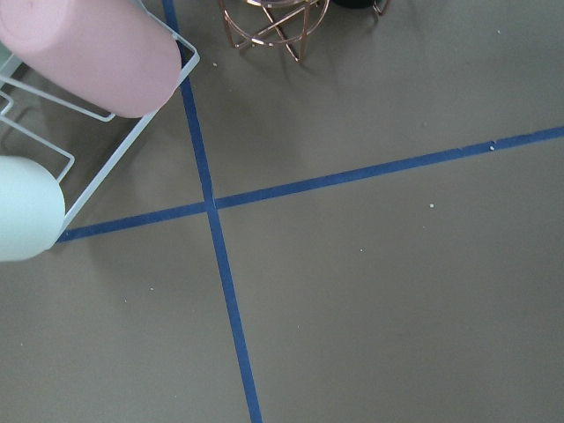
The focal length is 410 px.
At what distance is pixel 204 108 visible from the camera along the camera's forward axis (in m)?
0.368

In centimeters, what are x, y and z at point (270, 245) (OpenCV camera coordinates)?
(-1.0, 2.8, 36.6)

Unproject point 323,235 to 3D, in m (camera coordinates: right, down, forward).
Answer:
(0.037, 0.019, 0.366)

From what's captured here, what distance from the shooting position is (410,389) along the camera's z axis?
36.4cm

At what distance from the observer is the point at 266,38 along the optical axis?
1.211 feet

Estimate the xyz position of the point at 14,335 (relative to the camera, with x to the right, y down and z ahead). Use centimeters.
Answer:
(-23.7, 10.7, 36.1)

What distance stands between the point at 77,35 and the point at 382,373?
341mm

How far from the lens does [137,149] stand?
14.41 inches

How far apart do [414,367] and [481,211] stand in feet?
0.499

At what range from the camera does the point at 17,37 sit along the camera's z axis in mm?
211

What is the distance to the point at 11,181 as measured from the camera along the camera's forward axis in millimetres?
250

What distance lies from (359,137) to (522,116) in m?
0.150

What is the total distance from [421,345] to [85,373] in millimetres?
299

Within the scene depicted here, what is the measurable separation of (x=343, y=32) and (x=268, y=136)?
0.116 metres

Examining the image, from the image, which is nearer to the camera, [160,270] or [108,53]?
[108,53]

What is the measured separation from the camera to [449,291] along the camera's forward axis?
367mm

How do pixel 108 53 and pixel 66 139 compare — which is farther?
pixel 66 139

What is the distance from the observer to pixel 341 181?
367 millimetres

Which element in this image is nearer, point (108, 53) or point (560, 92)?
point (108, 53)

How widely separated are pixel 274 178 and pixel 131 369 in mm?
211

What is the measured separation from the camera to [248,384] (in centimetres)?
36.3
